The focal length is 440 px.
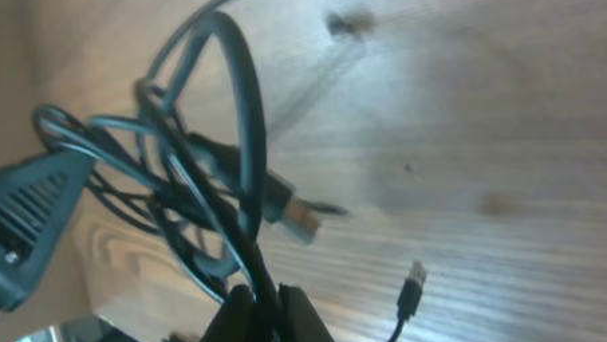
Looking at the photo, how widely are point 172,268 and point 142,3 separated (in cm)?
36.1

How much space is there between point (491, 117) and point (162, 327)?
2.019ft

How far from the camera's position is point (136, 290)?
736mm

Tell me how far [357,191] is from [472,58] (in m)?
0.133

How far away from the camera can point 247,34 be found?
0.390 m

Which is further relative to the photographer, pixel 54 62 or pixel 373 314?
pixel 54 62

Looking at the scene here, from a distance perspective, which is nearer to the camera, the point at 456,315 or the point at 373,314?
the point at 456,315

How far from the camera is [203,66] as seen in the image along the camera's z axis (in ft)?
1.471

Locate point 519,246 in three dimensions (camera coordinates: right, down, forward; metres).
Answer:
(0.129, 0.045, 0.274)

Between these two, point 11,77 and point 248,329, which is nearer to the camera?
point 248,329

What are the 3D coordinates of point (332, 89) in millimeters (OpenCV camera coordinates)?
(22, -64, 339)

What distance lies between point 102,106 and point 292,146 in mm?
415

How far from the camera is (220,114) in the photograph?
1.468 feet

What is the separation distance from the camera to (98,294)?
90.1cm

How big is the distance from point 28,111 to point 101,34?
1.300 feet

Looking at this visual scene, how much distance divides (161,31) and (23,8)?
552 millimetres

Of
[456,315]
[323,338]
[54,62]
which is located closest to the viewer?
[323,338]

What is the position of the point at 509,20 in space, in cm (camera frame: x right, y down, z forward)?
(11.4, -8.3, 24.4)

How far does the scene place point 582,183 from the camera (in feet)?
0.794

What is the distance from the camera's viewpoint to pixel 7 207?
0.676 ft

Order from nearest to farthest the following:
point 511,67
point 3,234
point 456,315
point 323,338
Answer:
point 323,338 → point 3,234 → point 511,67 → point 456,315

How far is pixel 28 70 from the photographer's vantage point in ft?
2.835

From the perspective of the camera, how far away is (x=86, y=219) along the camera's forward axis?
2.751 feet
